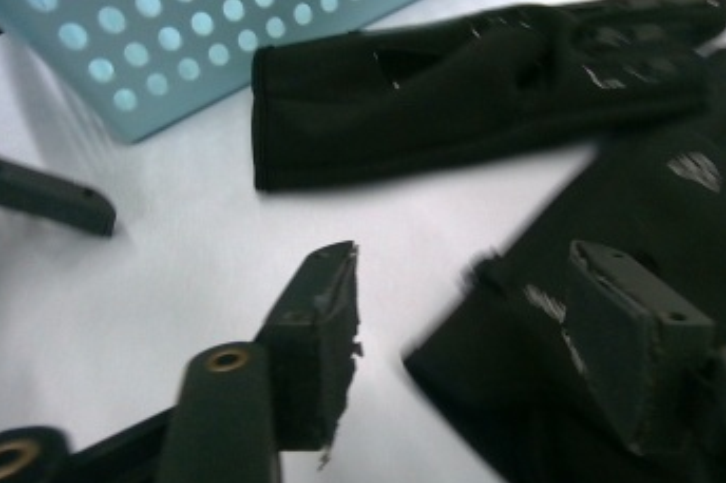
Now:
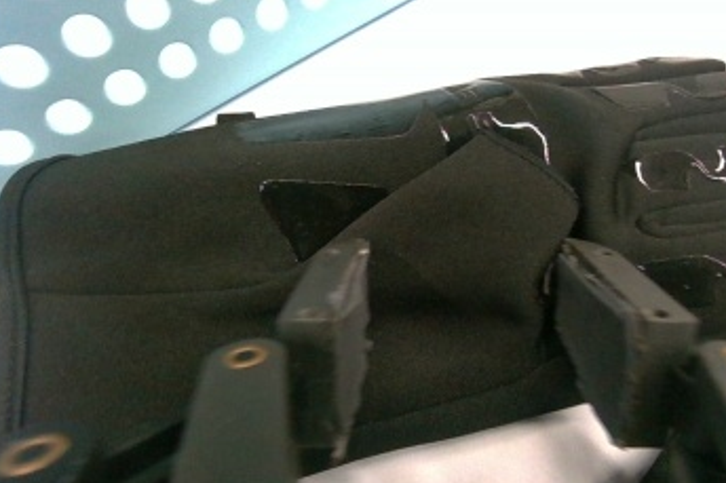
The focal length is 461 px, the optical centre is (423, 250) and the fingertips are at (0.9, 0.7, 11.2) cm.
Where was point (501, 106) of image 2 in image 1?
[508, 16]
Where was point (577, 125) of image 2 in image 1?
[552, 20]
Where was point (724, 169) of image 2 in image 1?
[636, 37]
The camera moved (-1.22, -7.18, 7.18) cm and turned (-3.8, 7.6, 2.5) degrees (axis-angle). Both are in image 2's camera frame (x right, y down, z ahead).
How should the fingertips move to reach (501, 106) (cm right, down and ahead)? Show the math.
In image 1: (508, 16)
Lens distortion: small
Without the rotation = (508, 16) rotated by (3.8, -7.6, -2.5) degrees = (437, -22)
Disparity in y = -22 - 106 = -128 px
Pixels from centre = -22 - 250 = -272 px
Depth = (focal length * move down - pixels from centre * move ahead) / disparity = (461 * (-7.18) - (-272) * 7.18) / (-128) = (-3309.98 - (-1952.96)) / (-128) = -1357.02 / (-128) = 10.6 cm
Right of the camera = (x - centre x) * depth / focal length = (501 - 423) * 10.6 / 461 = 1.8 cm
Down from the camera = (y - centre y) * depth / focal length = (106 - 250) * 10.6 / 461 = -3.3 cm
From the fingertips = (right, down, depth) - fingertips = (1.8, -3.3, 10.6) - (0.9, 0.7, 11.2) = (0.9, -4.0, -0.6) cm
Would closing now pinch that exact spot? no
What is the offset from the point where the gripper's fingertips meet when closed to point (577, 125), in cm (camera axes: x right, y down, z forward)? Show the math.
In image 1: (552, 20)
Lens distortion: small
Without the rotation = (552, 20) rotated by (3.8, -7.6, -2.5) degrees = (481, -17)
Disparity in y = -17 - 125 = -142 px
Pixels from centre = -17 - 250 = -267 px
Depth = (focal length * move down - pixels from centre * move ahead) / disparity = (461 * (-7.18) - (-267) * 7.18) / (-142) = (-3309.98 - (-1917.06)) / (-142) = -1392.92 / (-142) = 9.8 cm
Right of the camera = (x - centre x) * depth / focal length = (577 - 423) * 9.8 / 461 = 3.3 cm
Down from the camera = (y - centre y) * depth / focal length = (125 - 250) * 9.8 / 461 = -2.7 cm
From the fingertips = (right, down, depth) - fingertips = (3.3, -2.7, 9.8) - (0.9, 0.7, 11.2) = (2.4, -3.4, -1.4) cm
Would closing now pinch that exact spot? no
